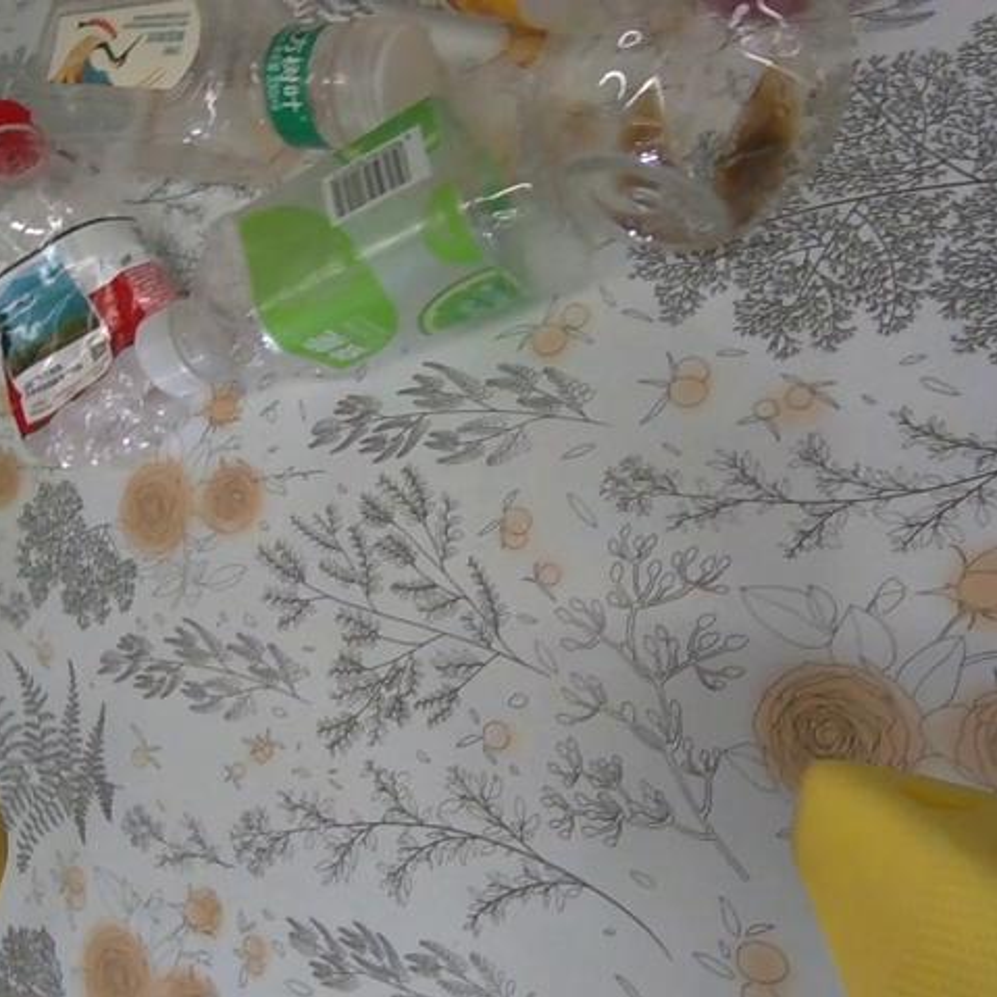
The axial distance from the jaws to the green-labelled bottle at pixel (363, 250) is 0.174 m.
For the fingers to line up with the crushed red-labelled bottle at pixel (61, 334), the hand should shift 0.133 m left.
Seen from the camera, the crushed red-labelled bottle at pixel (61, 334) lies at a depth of 0.331 m.
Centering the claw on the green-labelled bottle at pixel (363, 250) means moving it 0.007 m left and 0.037 m up.
